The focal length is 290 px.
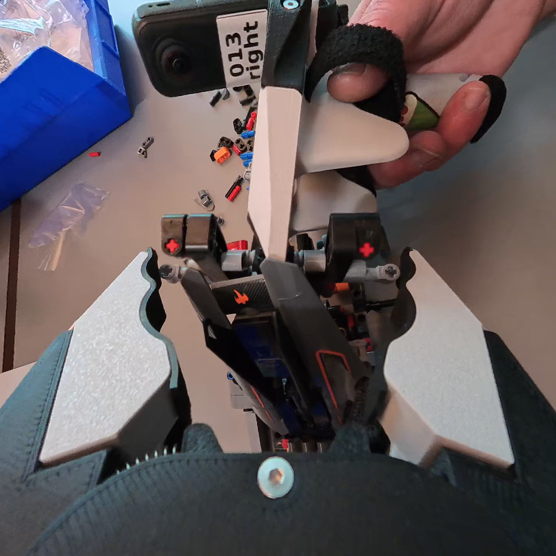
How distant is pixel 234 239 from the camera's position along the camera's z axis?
26.4 cm

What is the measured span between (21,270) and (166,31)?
0.36 metres

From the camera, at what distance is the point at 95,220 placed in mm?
340

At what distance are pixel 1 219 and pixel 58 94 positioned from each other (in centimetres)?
23.2

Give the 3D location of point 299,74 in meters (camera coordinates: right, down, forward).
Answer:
(0.008, -0.074, 0.106)

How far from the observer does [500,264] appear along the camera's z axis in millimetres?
186

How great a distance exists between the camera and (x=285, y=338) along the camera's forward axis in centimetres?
10.6

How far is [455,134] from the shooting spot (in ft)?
0.47

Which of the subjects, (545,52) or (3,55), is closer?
(545,52)

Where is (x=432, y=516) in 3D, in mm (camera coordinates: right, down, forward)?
(24, 36, 45)

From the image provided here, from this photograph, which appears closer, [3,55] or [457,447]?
[457,447]

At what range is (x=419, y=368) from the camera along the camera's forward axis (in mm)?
73

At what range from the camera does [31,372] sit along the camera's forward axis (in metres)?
0.07

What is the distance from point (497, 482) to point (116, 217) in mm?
368

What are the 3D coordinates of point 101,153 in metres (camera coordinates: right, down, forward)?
(-0.219, -0.155, 0.361)

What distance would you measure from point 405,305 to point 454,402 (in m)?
0.04

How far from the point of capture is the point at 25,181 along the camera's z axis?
38.4cm

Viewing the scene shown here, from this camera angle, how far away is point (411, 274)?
0.359 feet

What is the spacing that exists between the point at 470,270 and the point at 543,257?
0.128 ft

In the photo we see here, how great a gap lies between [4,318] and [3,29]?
308 millimetres

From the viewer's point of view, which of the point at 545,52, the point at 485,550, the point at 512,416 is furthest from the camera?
the point at 545,52

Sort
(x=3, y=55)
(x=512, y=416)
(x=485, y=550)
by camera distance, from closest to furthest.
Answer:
(x=485, y=550)
(x=512, y=416)
(x=3, y=55)
